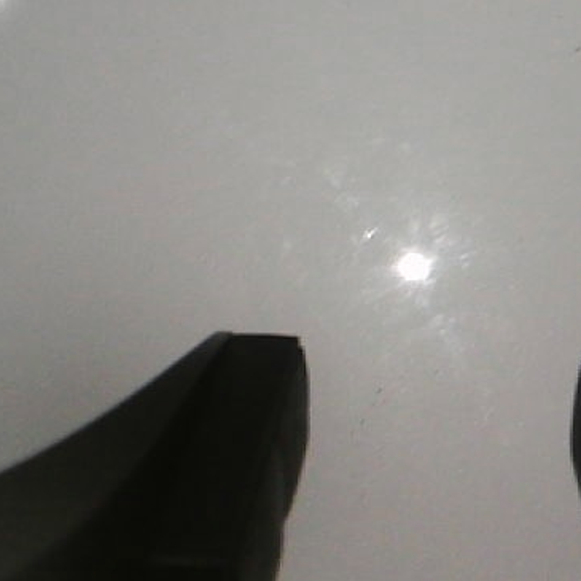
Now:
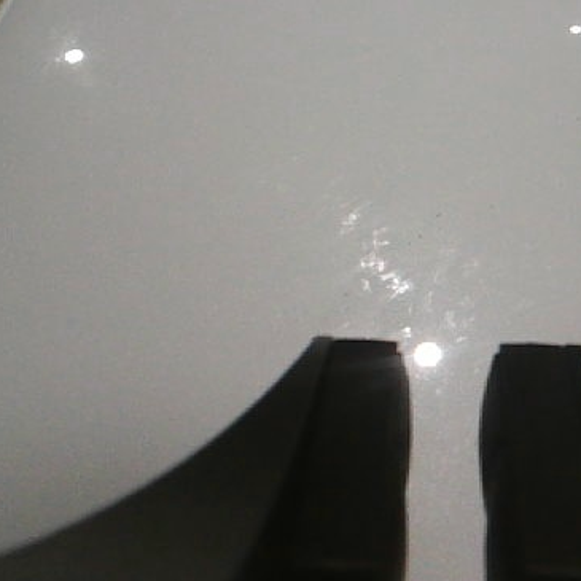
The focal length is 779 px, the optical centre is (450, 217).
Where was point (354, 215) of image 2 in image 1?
hidden
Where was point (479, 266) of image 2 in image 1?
[425, 462]
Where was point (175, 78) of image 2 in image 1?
[65, 233]
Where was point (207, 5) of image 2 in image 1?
[90, 122]
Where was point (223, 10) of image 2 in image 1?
[109, 127]
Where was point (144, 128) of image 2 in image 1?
[37, 309]
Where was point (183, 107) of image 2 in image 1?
[79, 274]
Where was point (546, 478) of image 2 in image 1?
on the gripper
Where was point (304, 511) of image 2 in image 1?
on the gripper
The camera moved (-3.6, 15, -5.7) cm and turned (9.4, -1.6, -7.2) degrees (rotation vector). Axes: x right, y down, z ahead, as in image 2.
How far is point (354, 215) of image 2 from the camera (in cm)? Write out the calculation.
In image 1: hidden, so can't triangulate
Depth by eye ≈ 43.7 cm
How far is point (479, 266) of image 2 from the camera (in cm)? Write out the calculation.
In image 1: (425, 462)
Lens distortion: small
Without the rotation = (425, 462) rotated by (-9.4, 1.6, 7.2) degrees = (405, 607)
Disparity in y = 607 - 266 = 341 px
Pixels from centre = 607 - 217 = 390 px
Depth = (focal length · move down - pixels from centre · move ahead) / disparity = (779 · 15 - 390 · (-5.7)) / 341 = (11685 - (-2223)) / 341 = 13908 / 341 = 40.8 cm
